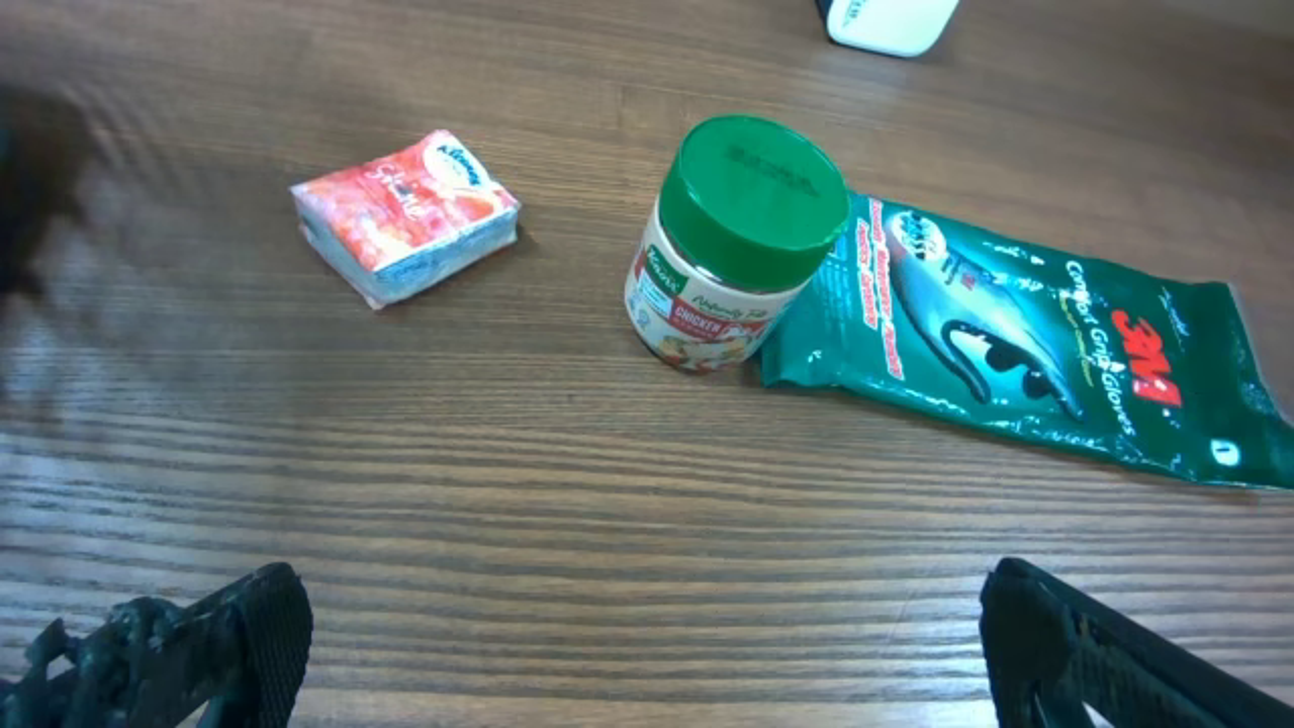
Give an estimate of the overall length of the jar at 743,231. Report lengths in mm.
The estimate for the length of the jar at 743,231 is 101 millimetres.

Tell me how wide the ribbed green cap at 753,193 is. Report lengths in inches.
The estimated width of the ribbed green cap at 753,193 is 2.4 inches.

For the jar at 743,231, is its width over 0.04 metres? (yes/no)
Yes.

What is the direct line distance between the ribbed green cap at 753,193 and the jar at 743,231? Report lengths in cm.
distance from the ribbed green cap at 753,193 to the jar at 743,231 is roughly 1.9 centimetres

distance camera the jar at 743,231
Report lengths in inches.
In camera coordinates, the jar at 743,231 has a depth of 8.5 inches.

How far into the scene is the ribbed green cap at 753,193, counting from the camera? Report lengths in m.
The z-distance from the camera to the ribbed green cap at 753,193 is 0.226 metres.

